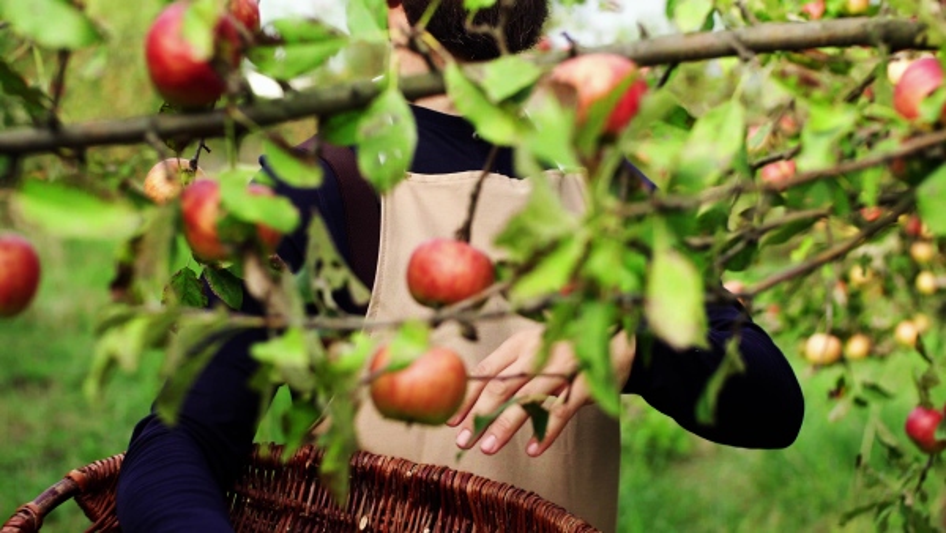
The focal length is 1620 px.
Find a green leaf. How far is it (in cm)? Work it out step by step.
Location: (74, 212)
Opposite edges: (14, 197), (137, 226)
Size in the image = sqrt((137 - 14)**2 + (226 - 197)**2) = 126 px
Actual size ~ 9.1 cm
Depth = focal length * actual size / size in the image = 1620 * 9.1 / 126 = 117.0 cm
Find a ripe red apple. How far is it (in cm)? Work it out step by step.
Location: (601, 85)
Opposite edges: (558, 63), (639, 106)
Size in the image = sqrt((639 - 558)**2 + (106 - 63)**2) = 92 px
Actual size ~ 7.1 cm
Depth = focal length * actual size / size in the image = 1620 * 7.1 / 92 = 125.0 cm
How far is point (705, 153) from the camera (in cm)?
122.1
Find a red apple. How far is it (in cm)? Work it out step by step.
Location: (210, 216)
Opposite edges: (182, 207), (276, 245)
Size in the image = sqrt((276 - 182)**2 + (245 - 207)**2) = 101 px
Actual size ~ 7.9 cm
Depth = focal length * actual size / size in the image = 1620 * 7.9 / 101 = 126.7 cm
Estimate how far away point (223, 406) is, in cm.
188.9
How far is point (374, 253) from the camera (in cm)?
205.8
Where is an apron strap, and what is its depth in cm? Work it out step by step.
Location: (357, 212)
Opposite edges: (341, 147), (372, 284)
Size in the image = sqrt((372 - 341)**2 + (284 - 147)**2) = 140 px
Actual size ~ 17.8 cm
Depth = focal length * actual size / size in the image = 1620 * 17.8 / 140 = 206.0 cm
